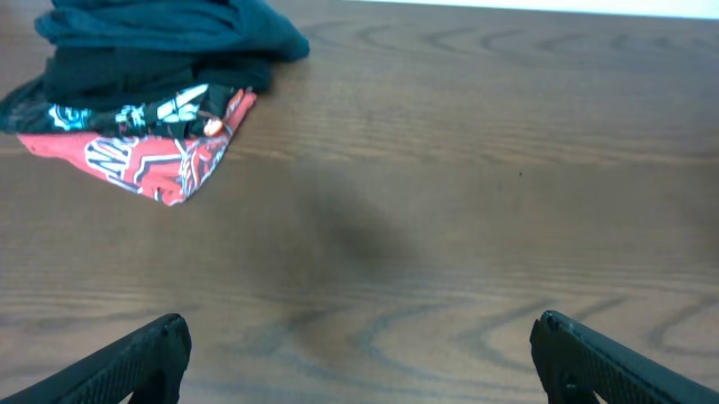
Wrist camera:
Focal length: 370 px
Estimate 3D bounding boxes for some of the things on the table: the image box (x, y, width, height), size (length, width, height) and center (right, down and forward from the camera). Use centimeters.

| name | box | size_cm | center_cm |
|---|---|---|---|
| red printed cloth | [18, 90, 238, 115] | [25.5, 11.9, 4.3] | [-24.1, -5.2, 41.4] |

